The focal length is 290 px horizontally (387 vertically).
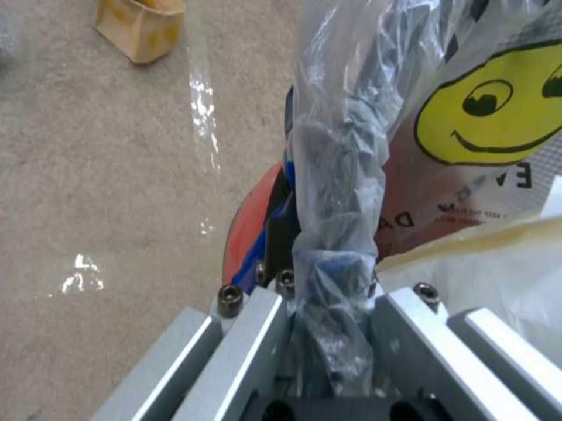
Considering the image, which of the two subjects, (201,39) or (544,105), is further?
(201,39)

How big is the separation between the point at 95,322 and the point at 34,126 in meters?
0.25

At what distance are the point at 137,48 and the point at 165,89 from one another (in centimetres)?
6.8

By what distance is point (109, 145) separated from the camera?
1.516ft

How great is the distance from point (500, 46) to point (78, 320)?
47.2cm

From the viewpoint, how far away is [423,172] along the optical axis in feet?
0.56

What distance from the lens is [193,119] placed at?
533 mm

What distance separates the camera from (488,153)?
0.16m

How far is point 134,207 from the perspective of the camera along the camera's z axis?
1.466ft

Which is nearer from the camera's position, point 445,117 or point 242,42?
point 445,117

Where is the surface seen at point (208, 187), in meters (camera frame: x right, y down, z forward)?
(-0.128, -0.029, 0.501)

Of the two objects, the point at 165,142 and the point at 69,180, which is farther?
the point at 165,142

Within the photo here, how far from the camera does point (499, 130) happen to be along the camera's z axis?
14.7 centimetres

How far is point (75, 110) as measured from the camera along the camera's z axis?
46.1 cm

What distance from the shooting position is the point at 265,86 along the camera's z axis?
2.039ft

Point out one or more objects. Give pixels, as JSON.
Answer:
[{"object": "clear liner", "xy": [339, 193]}]

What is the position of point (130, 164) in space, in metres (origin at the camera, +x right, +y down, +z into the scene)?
(-0.247, -0.056, 0.465)

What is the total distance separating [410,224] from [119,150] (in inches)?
17.80
